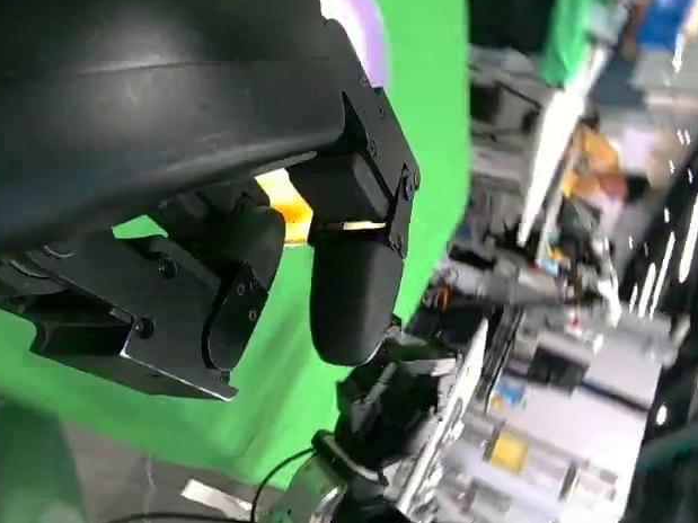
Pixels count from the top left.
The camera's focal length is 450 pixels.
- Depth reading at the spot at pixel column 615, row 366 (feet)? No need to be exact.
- 9ft
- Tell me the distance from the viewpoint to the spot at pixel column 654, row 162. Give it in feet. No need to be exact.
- 11ft
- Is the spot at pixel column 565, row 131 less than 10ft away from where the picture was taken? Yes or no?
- yes
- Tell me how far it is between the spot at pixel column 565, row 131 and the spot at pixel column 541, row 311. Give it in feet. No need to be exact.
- 5ft
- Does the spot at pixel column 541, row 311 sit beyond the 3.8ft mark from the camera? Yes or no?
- yes
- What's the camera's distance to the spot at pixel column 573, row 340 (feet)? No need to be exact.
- 9ft
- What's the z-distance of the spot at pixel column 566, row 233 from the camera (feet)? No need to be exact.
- 8ft
